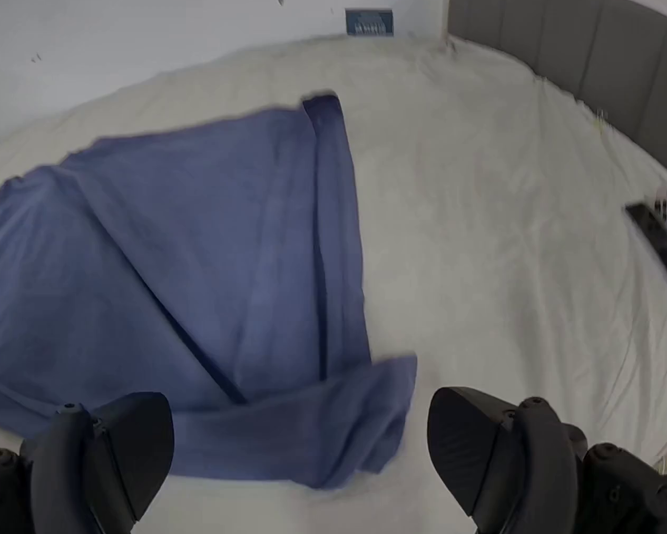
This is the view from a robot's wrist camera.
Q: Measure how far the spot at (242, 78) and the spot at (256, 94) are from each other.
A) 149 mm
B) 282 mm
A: A
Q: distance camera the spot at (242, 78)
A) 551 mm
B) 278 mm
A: A
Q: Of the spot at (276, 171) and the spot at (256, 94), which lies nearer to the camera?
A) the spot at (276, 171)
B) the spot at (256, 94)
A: A
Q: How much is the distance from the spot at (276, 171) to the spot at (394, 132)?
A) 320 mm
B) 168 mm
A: B
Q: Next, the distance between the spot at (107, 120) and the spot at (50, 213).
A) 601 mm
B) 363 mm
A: B
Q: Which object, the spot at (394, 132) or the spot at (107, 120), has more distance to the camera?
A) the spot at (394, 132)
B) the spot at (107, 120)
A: B
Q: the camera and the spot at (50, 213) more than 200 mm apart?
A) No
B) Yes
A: B
